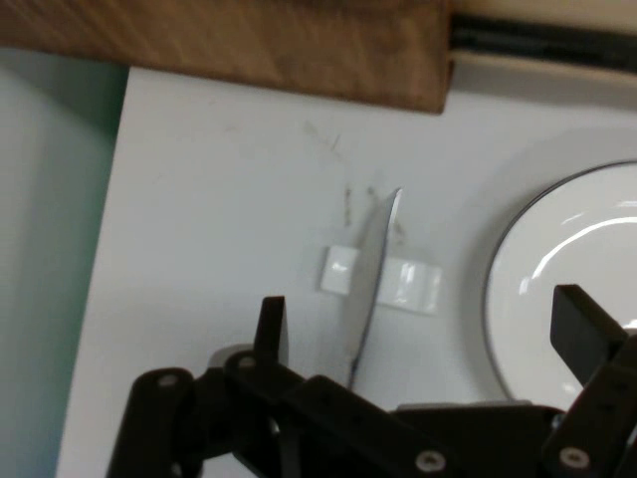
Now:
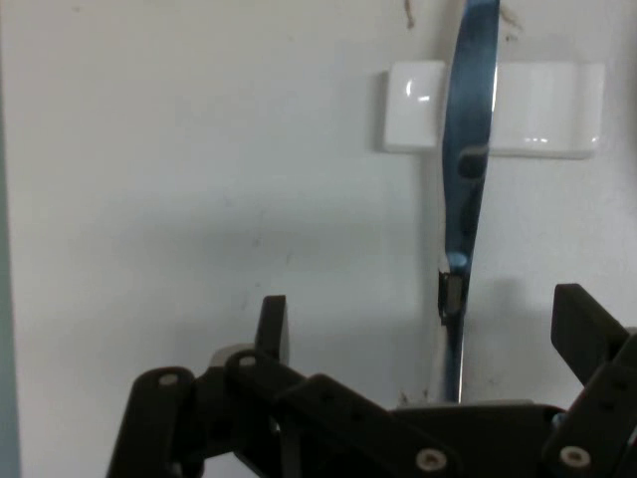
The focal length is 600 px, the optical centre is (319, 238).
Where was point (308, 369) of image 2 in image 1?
hidden
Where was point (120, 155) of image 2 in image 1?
[167, 266]
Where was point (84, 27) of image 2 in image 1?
[162, 189]
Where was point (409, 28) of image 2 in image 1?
[345, 226]
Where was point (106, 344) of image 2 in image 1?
[131, 381]
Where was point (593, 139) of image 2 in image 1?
[430, 307]
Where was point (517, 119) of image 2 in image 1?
[392, 288]
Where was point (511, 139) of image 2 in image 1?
[388, 298]
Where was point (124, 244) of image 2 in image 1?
[157, 320]
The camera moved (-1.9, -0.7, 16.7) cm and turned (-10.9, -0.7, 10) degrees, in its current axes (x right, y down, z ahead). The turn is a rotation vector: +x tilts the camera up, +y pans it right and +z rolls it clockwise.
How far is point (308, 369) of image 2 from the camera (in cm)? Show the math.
In image 1: hidden, so can't triangulate
Estimated depth ≈ 24.5 cm
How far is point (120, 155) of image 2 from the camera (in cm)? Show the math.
In image 1: (167, 266)
Lens distortion: small
Without the rotation = (167, 266) rotated by (10.9, 0.7, -10) degrees = (171, 177)
Shift in x = 171 − 120 = 51 px
Pixels from centre = 171 − 319 = -148 px
Depth = (focal length × move right − pixels from centre × move ahead) / shift = (600 × (-1.9) − (-148) × 16.7) / 51 = (-1140 − (-2471.6)) / 51 = 1331.6 / 51 = 26.1 cm
